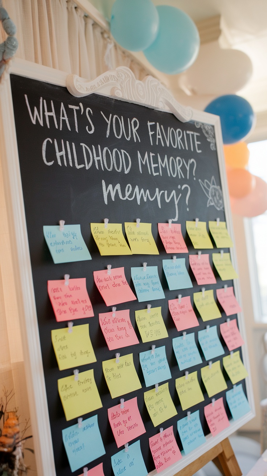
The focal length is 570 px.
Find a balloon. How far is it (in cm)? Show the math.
Location: (218, 71)
Edge pixels: (184, 78), (251, 64)
Size in the image = √((251 - 184)² + (78 - 64)²) = 68 px
Actual size ≈ 22.0 cm
Depth = focal length × actual size / size in the image = 570 × 22.0 / 68 = 184.4 cm
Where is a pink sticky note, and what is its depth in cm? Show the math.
Location: (126, 422)
Edge pixels: (124, 444), (126, 400)
Size in the image = √((126 - 124)² + (444 - 400)²) = 44 px
Actual size ≈ 8.9 cm
Depth = focal length × actual size / size in the image = 570 × 8.9 / 44 = 115.3 cm
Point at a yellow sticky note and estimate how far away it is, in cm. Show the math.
Location: (79, 394)
Edge pixels: (72, 419), (86, 370)
Size in the image = √((86 - 72)² + (419 - 370)²) = 51 px
Actual size ≈ 9.7 cm
Depth = focal length × actual size / size in the image = 570 × 9.7 / 51 = 108.4 cm
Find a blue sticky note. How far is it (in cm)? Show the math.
Location: (82, 443)
Edge pixels: (72, 472), (91, 416)
Size in the image = √((91 - 72)² + (472 - 416)²) = 59 px
Actual size ≈ 11.2 cm
Depth = focal length × actual size / size in the image = 570 × 11.2 / 59 = 108.2 cm
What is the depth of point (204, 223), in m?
1.423
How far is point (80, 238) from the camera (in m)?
1.118
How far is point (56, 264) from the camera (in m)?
1.081
